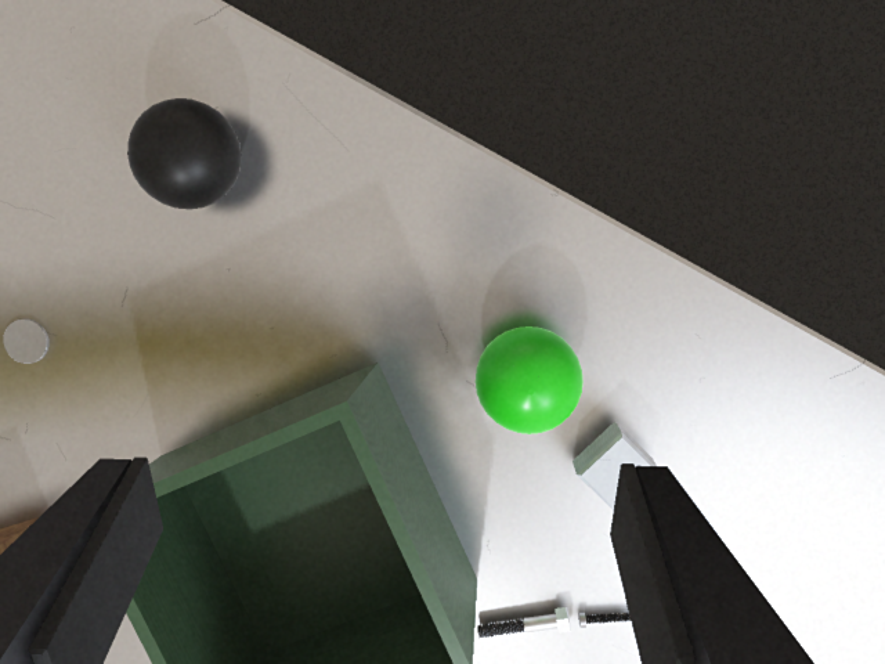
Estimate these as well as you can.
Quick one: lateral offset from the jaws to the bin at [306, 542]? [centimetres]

4.8 centimetres to the left

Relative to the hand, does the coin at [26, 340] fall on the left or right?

left

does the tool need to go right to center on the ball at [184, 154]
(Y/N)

N

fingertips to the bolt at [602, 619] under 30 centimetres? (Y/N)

Y

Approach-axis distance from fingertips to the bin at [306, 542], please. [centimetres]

~13.5 centimetres

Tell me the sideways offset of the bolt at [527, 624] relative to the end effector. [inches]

1.7 inches to the right

